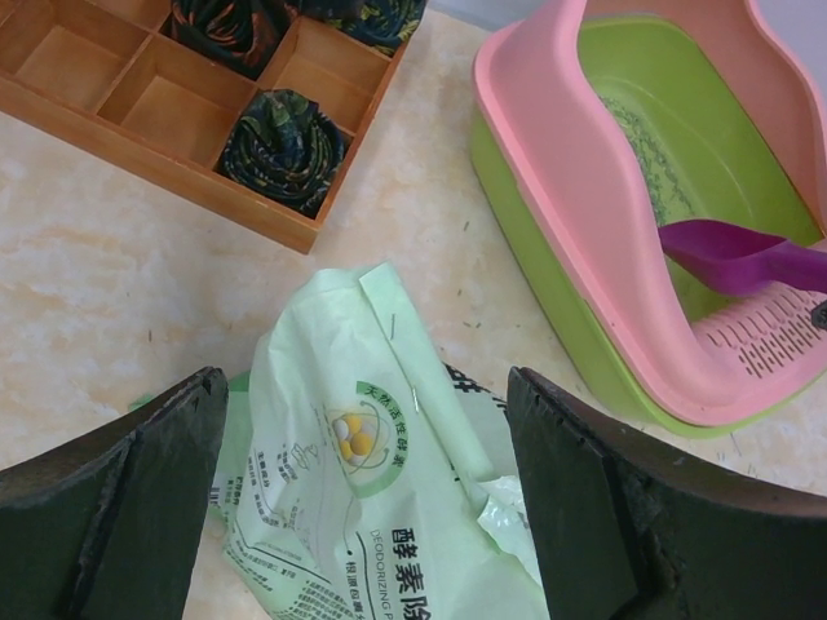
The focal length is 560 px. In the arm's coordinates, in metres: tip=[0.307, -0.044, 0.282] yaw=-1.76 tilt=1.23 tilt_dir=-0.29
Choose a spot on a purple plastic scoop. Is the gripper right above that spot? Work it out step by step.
Purple plastic scoop: pixel (738, 258)
Going straight down, the gripper lands at: (289, 441)
Error right in the image ≈ 0.325 m
Error up in the image ≈ 0.144 m
Image right, in the arm's axes = (cos(yaw), sin(yaw)) = (cos(-1.76), sin(-1.76)) = (-0.188, -0.982)
Image up, in the arm's axes = (-sin(yaw), cos(yaw)) = (0.982, -0.188)
Move = error right × image right + error up × image up = 0.325 × (-0.188, -0.982) + 0.144 × (0.982, -0.188) = (0.080, -0.346) m
New position = tip + move = (0.307, -0.044) + (0.080, -0.346) = (0.387, -0.390) m
Length of the move = √(0.080² + (-0.346)²) = 0.355 m
Lined up (within 0.02 m)? 0.355 ≥ 0.02, so no
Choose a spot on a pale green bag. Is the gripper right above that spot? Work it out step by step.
Pale green bag: pixel (377, 532)
Going straight down, the gripper lands at: (289, 441)
Error right in the image ≈ 0.032 m
Error up in the image ≈ -0.041 m
Image right, in the arm's axes = (cos(yaw), sin(yaw)) = (cos(-1.76), sin(-1.76)) = (-0.188, -0.982)
Image up, in the arm's axes = (-sin(yaw), cos(yaw)) = (0.982, -0.188)
Move = error right × image right + error up × image up = 0.032 × (-0.188, -0.982) + (-0.041) × (0.982, -0.188) = (-0.046, -0.024) m
New position = tip + move = (0.307, -0.044) + (-0.046, -0.024) = (0.261, -0.068) m
Length of the move = √((-0.046)² + (-0.024)²) = 0.052 m
Lined up (within 0.02 m)? 0.052 ≥ 0.02, so no
